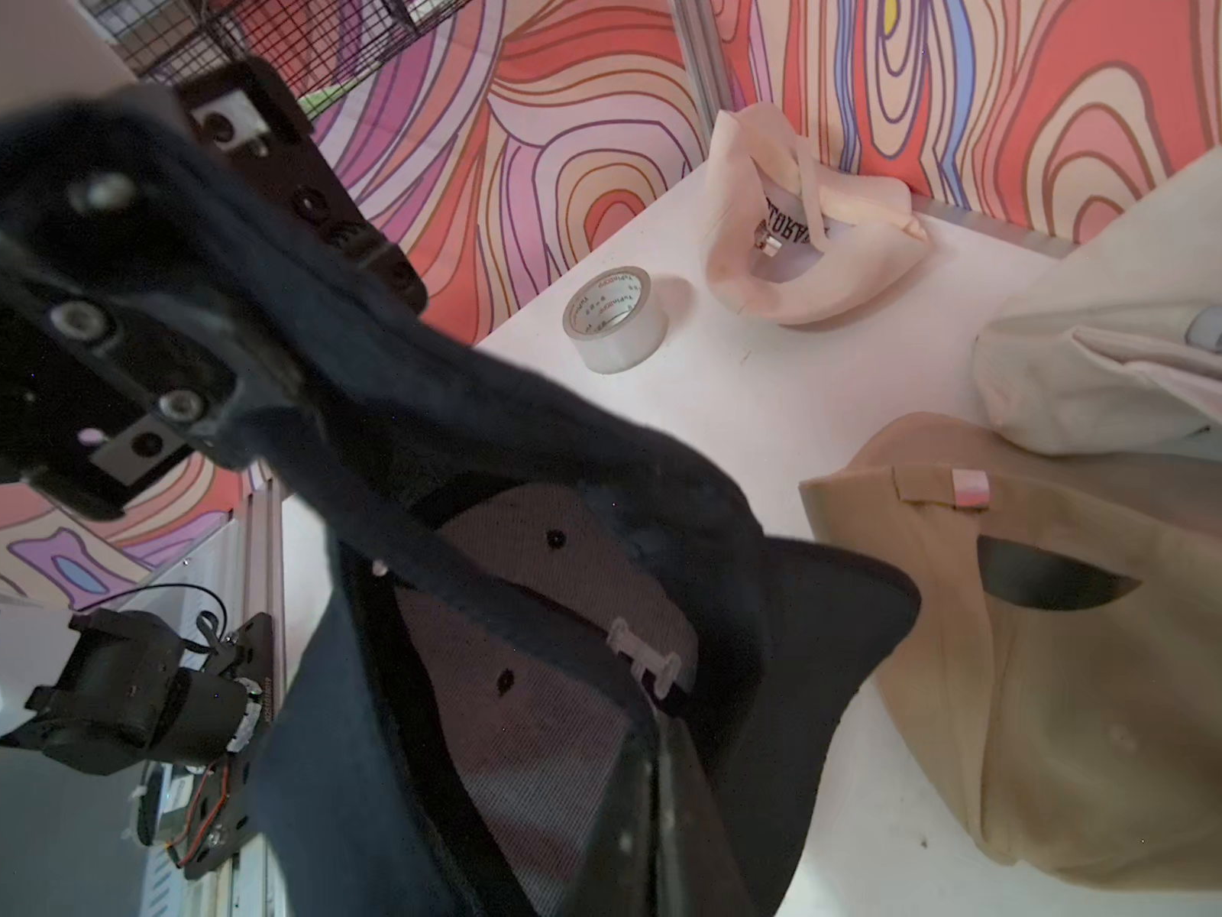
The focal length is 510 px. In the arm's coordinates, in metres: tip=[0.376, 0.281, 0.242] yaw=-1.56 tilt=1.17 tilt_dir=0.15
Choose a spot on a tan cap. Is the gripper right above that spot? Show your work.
Tan cap: at (1176, 737)
Spot straight below the gripper: (803, 848)
Error right in the image ≈ 0.152 m
Error up in the image ≈ 0.027 m
Image right, in the arm's axes = (cos(yaw), sin(yaw)) = (cos(-1.56), sin(-1.56)) = (0.011, -1.000)
Image up, in the arm's axes = (-sin(yaw), cos(yaw)) = (1.000, 0.011)
Move = error right × image right + error up × image up = 0.152 × (0.011, -1.000) + 0.027 × (1.000, 0.011) = (0.029, -0.152) m
Target = tip + move = (0.376, 0.281) + (0.029, -0.152) = (0.405, 0.129) m
Length of the move = √(0.029² + (-0.152)²) = 0.155 m
Lined up (within 0.02 m)? 0.155 ≥ 0.02, so no
